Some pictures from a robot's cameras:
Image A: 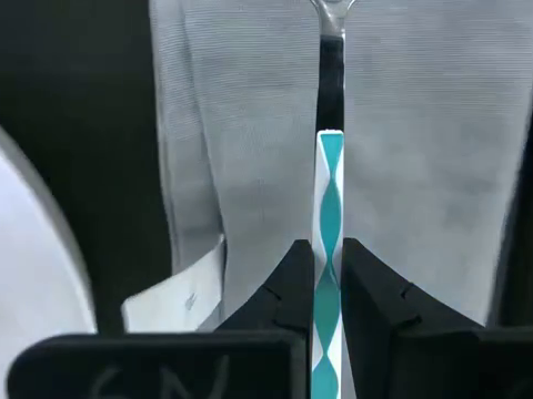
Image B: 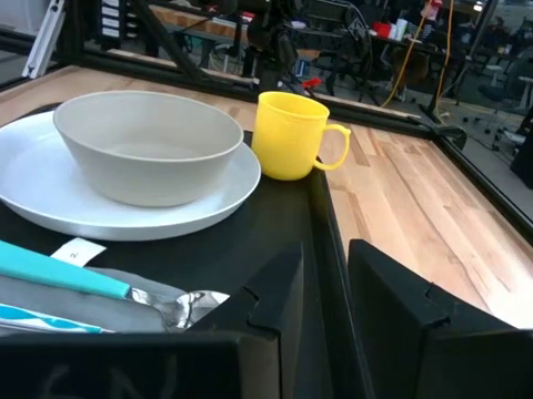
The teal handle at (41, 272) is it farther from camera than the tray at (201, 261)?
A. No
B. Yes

A.

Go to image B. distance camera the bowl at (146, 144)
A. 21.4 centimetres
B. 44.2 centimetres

B.

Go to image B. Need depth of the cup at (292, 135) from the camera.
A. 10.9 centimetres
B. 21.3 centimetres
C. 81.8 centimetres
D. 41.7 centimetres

D.

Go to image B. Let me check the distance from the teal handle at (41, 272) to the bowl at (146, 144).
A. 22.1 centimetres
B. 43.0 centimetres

A.

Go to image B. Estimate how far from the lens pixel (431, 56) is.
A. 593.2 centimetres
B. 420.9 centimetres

B.

